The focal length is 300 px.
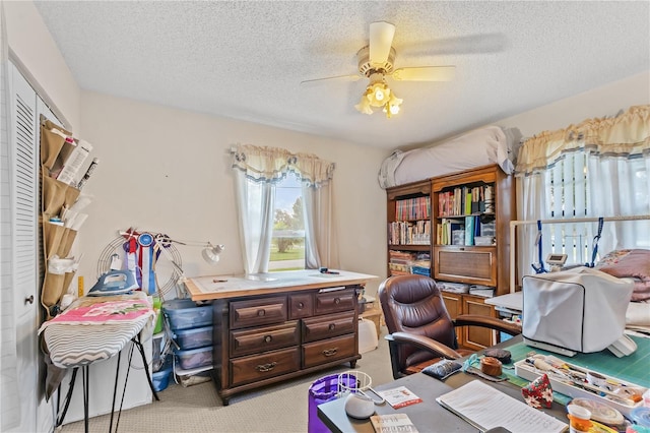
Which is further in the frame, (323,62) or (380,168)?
(380,168)

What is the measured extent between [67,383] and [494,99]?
3.82 meters

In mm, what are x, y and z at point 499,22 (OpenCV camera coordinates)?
(943, -1048, 1613)

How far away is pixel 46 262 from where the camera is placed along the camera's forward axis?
1.60 m

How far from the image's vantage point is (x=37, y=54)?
5.07 feet

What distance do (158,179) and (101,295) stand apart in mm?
1108

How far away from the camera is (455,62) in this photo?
1998 mm

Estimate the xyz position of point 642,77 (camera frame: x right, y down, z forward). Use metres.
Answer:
(2.31, -1.01, 2.16)

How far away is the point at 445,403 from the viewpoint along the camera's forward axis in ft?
3.03

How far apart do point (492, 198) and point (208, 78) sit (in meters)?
2.71

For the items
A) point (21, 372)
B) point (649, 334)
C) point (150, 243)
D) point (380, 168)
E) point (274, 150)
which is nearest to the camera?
point (21, 372)

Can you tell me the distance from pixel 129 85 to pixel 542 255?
378cm

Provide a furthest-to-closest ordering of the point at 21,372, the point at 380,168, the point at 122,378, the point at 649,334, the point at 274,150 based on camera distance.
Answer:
the point at 380,168, the point at 274,150, the point at 122,378, the point at 649,334, the point at 21,372

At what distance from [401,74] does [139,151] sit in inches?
89.3

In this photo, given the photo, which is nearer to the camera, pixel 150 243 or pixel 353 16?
pixel 353 16

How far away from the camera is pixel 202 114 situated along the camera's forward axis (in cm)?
290

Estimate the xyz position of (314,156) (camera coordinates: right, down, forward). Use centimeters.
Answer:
(-12, -69, 342)

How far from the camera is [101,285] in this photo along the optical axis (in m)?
2.06

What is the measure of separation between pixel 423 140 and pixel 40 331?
3.82 meters

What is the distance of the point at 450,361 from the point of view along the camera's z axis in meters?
1.21

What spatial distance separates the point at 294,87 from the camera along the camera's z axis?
2.37 metres

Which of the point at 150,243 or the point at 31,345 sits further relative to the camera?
the point at 150,243

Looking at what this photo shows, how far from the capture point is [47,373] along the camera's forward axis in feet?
5.14
